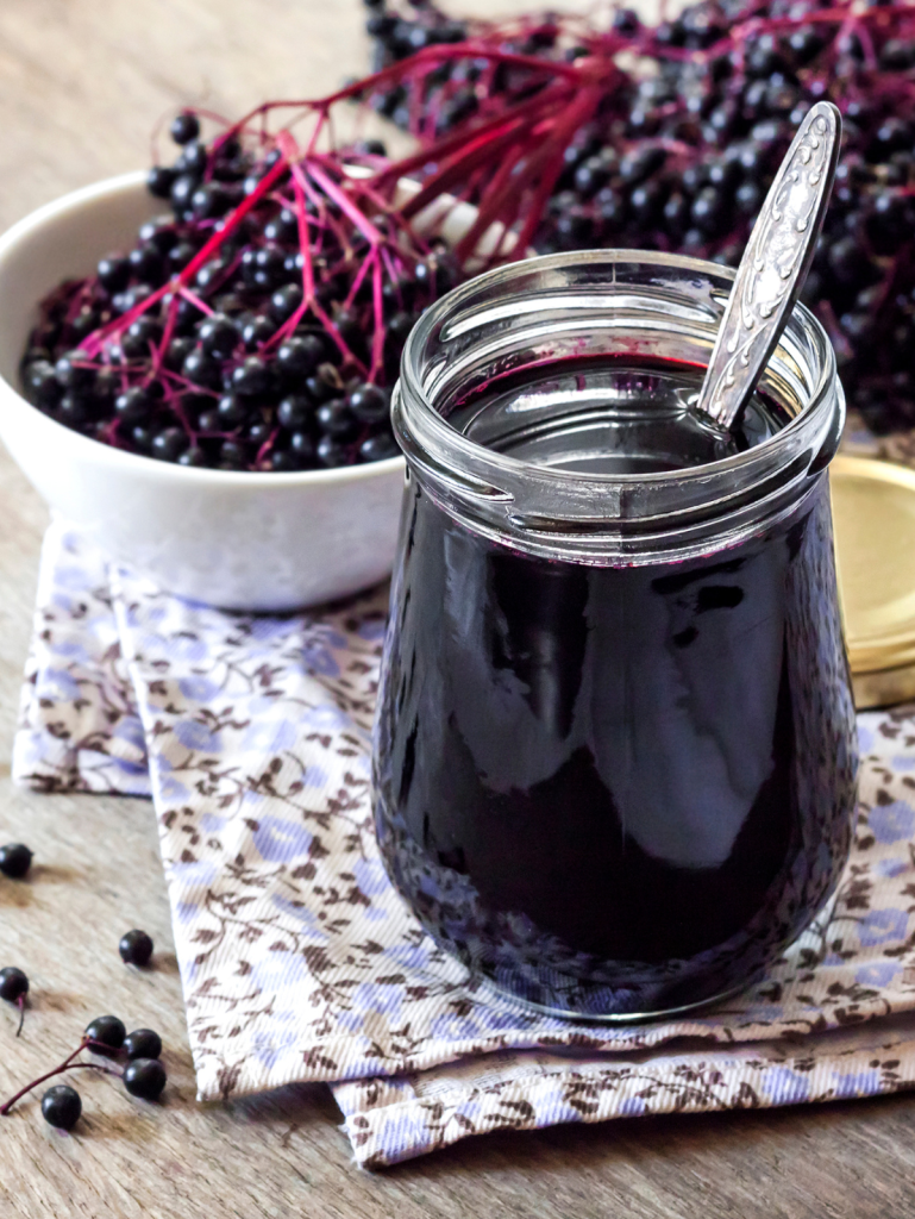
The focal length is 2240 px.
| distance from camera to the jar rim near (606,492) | 32.9 centimetres |
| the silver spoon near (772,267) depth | 34.5 centimetres |
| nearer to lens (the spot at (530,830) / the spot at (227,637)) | The spot at (530,830) |
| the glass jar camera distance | 34.0 centimetres |
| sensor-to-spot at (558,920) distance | 36.4 centimetres |
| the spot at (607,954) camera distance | 36.7 centimetres |
